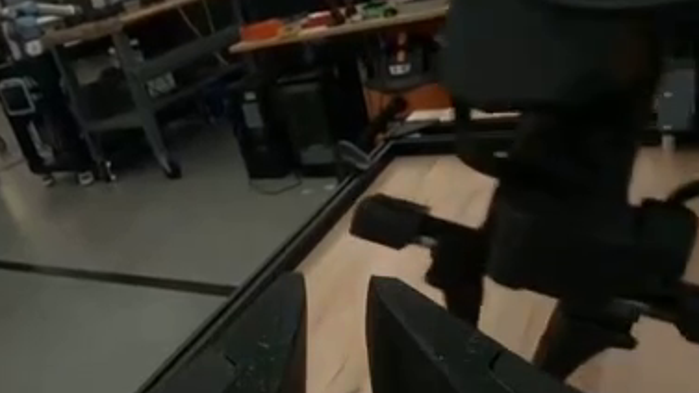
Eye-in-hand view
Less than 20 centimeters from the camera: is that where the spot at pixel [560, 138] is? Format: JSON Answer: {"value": false}
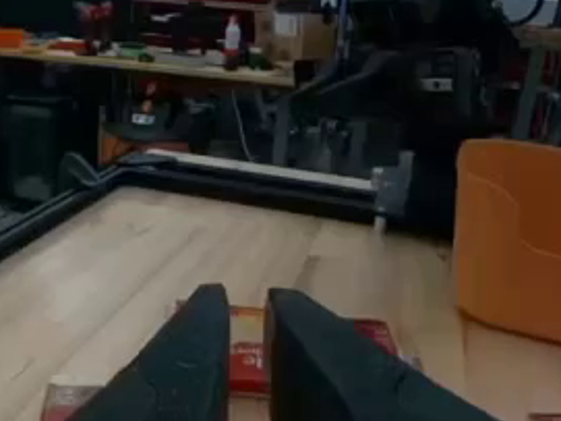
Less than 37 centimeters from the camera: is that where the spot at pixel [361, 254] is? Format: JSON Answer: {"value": false}
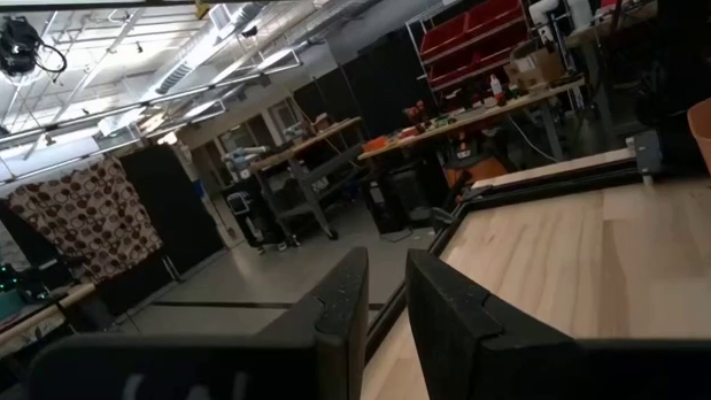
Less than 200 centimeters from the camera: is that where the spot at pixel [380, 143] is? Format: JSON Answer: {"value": false}
